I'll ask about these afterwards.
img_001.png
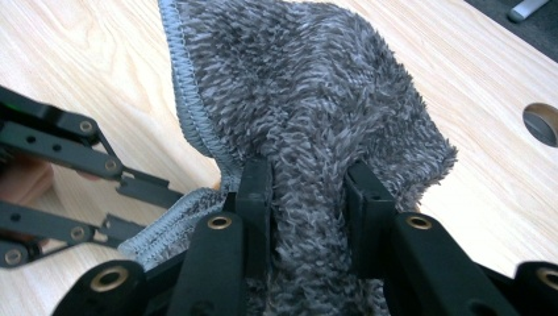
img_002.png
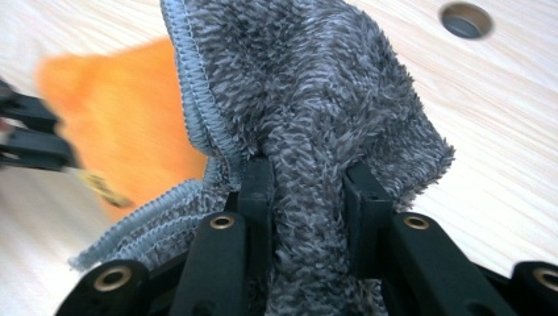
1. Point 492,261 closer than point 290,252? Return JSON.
{"answer": false}
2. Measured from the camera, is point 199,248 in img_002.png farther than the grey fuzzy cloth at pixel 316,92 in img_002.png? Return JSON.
{"answer": false}
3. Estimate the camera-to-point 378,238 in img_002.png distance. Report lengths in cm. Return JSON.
{"answer_cm": 7.5}
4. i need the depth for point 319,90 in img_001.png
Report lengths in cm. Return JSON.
{"answer_cm": 8.8}
